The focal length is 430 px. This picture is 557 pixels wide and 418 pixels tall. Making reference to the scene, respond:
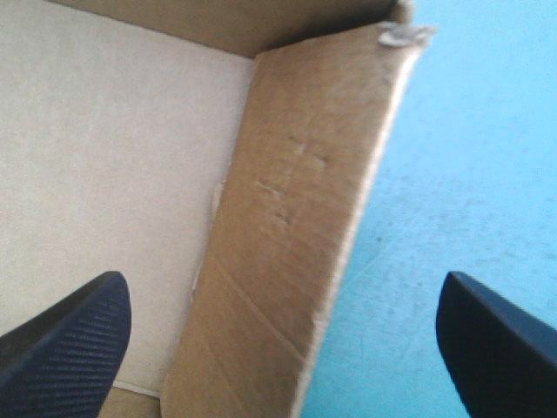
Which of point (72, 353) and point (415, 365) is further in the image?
point (415, 365)

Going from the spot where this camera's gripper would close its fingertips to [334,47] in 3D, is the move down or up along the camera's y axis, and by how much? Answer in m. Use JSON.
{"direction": "up", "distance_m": 0.079}

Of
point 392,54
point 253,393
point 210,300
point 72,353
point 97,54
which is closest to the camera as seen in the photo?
point 72,353

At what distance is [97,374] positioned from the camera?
10.3cm

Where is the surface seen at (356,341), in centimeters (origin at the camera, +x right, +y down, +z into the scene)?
(4.1, 8.0, 22.7)

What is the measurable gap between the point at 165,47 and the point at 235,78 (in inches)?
1.49

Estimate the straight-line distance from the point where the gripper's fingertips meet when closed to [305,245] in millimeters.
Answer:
18

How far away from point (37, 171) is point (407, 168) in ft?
0.62

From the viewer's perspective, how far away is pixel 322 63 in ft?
0.48

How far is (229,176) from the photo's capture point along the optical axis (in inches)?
8.25

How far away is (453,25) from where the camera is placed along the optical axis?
0.710ft

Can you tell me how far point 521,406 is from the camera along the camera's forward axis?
0.08 meters

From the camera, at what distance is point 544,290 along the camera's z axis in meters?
0.23

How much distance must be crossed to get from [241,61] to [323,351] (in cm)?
15.6

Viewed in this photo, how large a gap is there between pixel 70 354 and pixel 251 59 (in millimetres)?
165

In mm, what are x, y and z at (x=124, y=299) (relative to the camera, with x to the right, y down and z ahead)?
(-42, 30, 118)

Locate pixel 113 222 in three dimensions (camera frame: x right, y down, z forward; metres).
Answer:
(-0.085, 0.017, 0.223)

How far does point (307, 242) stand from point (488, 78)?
151 millimetres

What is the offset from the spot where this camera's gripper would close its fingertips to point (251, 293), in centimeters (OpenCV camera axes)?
(-1.1, 0.5, 3.1)

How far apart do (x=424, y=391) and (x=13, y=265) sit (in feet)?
0.73

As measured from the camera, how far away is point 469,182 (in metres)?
0.22

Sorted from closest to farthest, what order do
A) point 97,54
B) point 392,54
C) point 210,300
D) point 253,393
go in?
1. point 392,54
2. point 253,393
3. point 210,300
4. point 97,54

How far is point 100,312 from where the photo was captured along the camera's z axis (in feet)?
0.34

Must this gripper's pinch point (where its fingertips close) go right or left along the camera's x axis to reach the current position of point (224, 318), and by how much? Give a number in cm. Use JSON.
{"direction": "left", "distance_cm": 2.3}

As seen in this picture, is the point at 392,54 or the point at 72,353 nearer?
the point at 72,353

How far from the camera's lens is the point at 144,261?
0.734ft

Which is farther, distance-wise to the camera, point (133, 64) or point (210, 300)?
point (133, 64)
